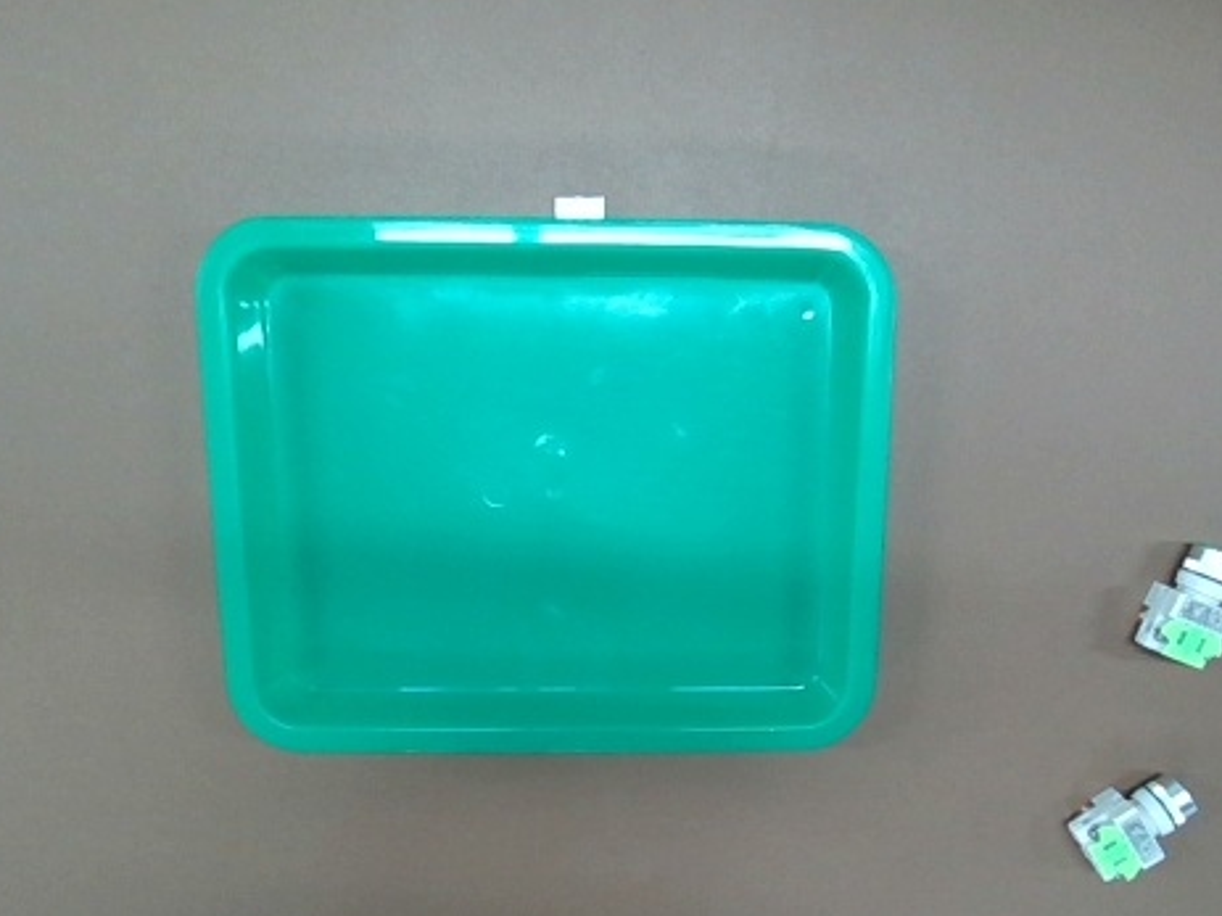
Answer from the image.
Prompt: Work out how far the green tray at <547, 481> is from the camera's viewpoint.
Response: 0.532m.

Prompt: I need the width of the green tray at <547, 481>.
Response: 0.336m.

